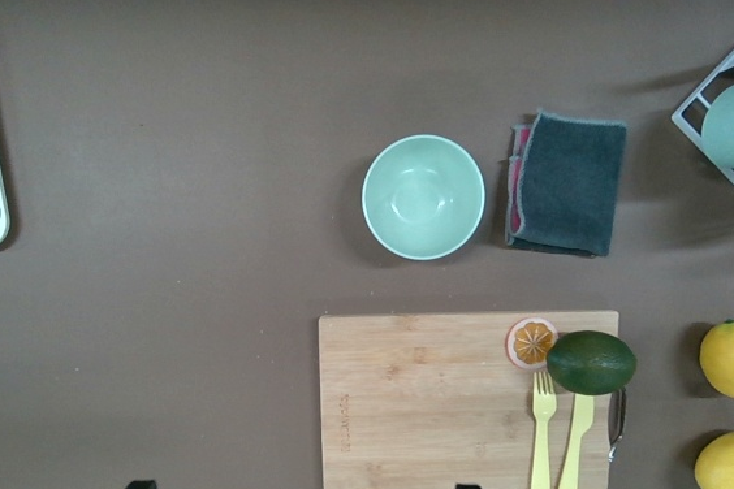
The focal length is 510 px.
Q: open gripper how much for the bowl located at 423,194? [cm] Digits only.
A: 11.9
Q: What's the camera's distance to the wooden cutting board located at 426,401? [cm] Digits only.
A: 56.0
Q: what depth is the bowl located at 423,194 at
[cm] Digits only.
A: 52.5
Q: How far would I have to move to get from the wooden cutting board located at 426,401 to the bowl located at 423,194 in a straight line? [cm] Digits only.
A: 22.5
